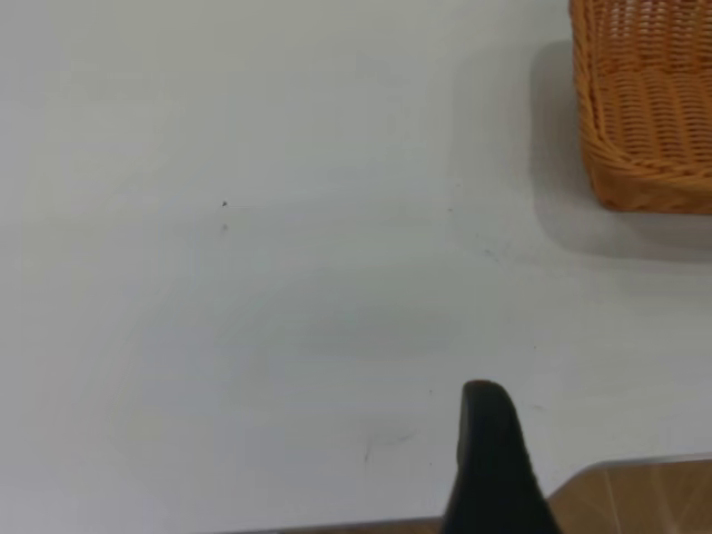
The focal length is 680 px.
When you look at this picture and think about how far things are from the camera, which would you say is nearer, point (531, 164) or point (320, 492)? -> point (320, 492)
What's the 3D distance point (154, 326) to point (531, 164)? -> around 300 mm
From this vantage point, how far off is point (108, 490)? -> around 415 mm
